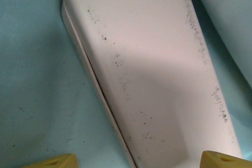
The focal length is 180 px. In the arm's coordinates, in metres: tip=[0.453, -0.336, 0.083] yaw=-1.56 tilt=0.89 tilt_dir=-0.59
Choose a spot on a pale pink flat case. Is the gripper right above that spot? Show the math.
Pale pink flat case: at (151, 79)
Spot straight below the gripper: (137, 160)
Error right in the picture: about -0.005 m (measured parallel to the ground, though from here the point appears right of the landing spot)
Error up in the picture: about 0.040 m
Picture right, in the arm's axes = (cos(yaw), sin(yaw)) = (cos(-1.56), sin(-1.56)) = (0.011, -1.000)
Picture up, in the arm's axes = (-sin(yaw), cos(yaw)) = (1.000, 0.011)
Move = error right * picture right + error up * picture up = -0.005 * (0.011, -1.000) + 0.040 * (1.000, 0.011) = (0.040, 0.005) m
Goal = tip + move = (0.453, -0.336) + (0.040, 0.005) = (0.493, -0.331) m
Distance to move = sqrt(0.040^2 + 0.005^2) = 0.040 m
Lined up (within 0.02 m)? 0.040 >= 0.02, so no
